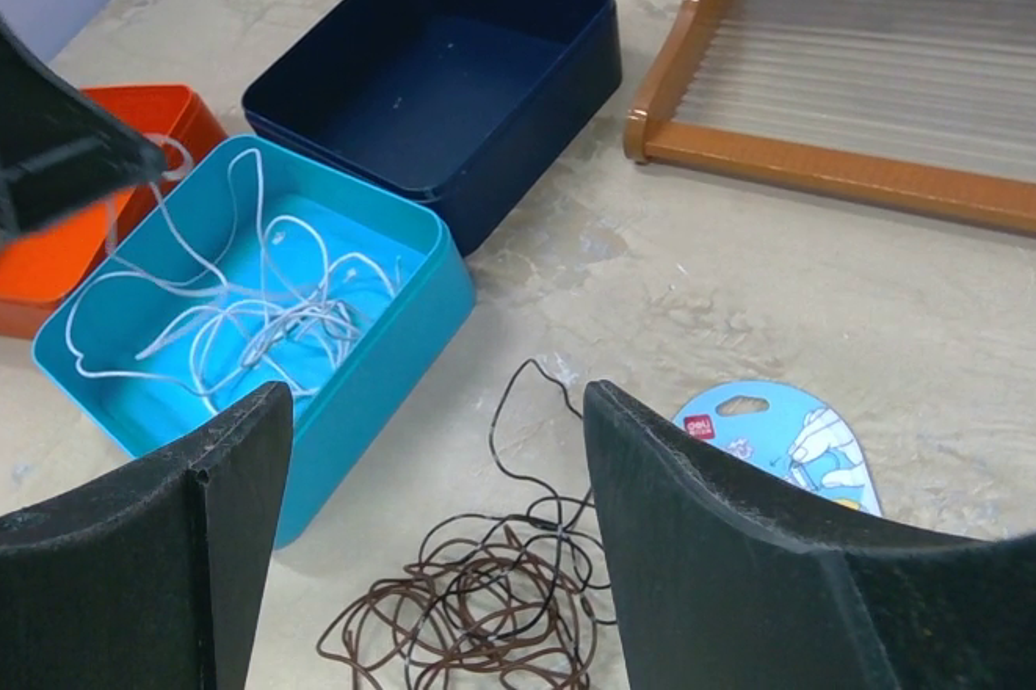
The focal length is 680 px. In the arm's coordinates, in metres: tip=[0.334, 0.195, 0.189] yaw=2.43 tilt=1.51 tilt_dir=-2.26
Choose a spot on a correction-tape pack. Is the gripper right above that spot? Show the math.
Correction-tape pack: at (765, 422)
Spot straight below the gripper: (561, 589)
Error right in the image: about 0.097 m
Error up in the image: about 0.062 m
Image right, in the arm's axes = (cos(yaw), sin(yaw)) = (cos(2.43), sin(2.43)) = (-0.757, 0.653)
Image up, in the arm's axes = (-sin(yaw), cos(yaw)) = (-0.653, -0.757)
Move = error right * image right + error up * image up = 0.097 * (-0.757, 0.653) + 0.062 * (-0.653, -0.757) = (-0.114, 0.016) m
Goal = tip + move = (0.334, 0.195) + (-0.114, 0.016) = (0.220, 0.211) m
Length of the move = sqrt((-0.114)^2 + 0.016^2) = 0.115 m
Lined up (within 0.02 m)? 0.115 >= 0.02, so no
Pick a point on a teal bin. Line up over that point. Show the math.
Teal bin: at (146, 411)
Spot straight below the gripper: (561, 589)
Error right in the image: about -0.233 m
Error up in the image: about 0.115 m
Image right, in the arm's axes = (cos(yaw), sin(yaw)) = (cos(2.43), sin(2.43)) = (-0.757, 0.653)
Image up, in the arm's axes = (-sin(yaw), cos(yaw)) = (-0.653, -0.757)
Move = error right * image right + error up * image up = -0.233 * (-0.757, 0.653) + 0.115 * (-0.653, -0.757) = (0.101, -0.239) m
Goal = tip + move = (0.334, 0.195) + (0.101, -0.239) = (0.435, -0.044) m
Length of the move = sqrt(0.101^2 + (-0.239)^2) = 0.259 m
Lined up before the move (within 0.02 m)? 0.259 >= 0.02, so no
